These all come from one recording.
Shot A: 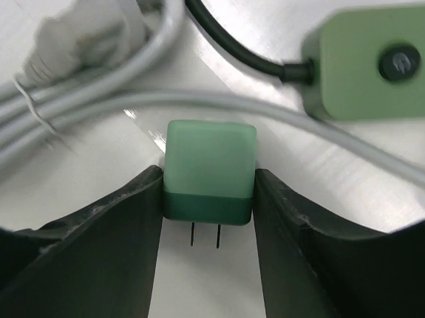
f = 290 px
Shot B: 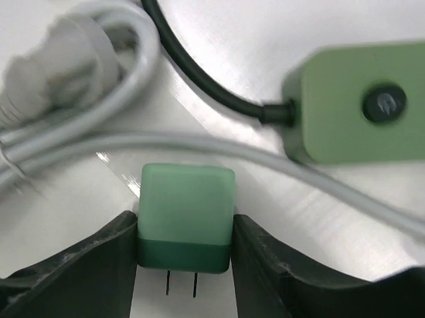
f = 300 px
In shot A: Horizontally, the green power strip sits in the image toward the right.
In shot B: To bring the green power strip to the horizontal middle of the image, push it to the left.
